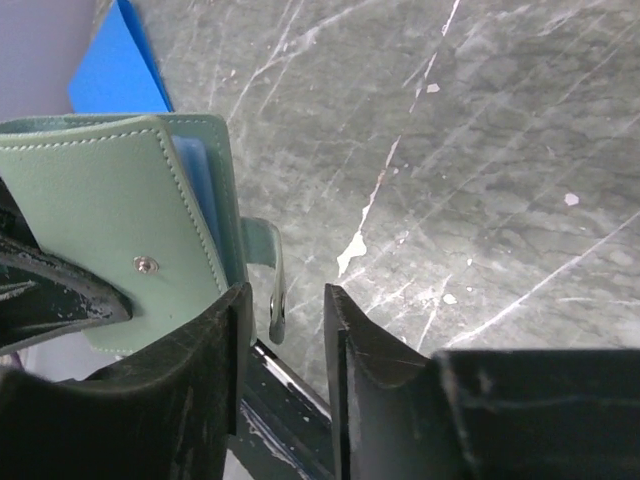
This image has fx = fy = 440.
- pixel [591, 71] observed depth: 0.240 metres
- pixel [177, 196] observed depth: 0.135 metres
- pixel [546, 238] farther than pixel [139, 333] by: 0.079 metres
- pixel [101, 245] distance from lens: 0.151 metres
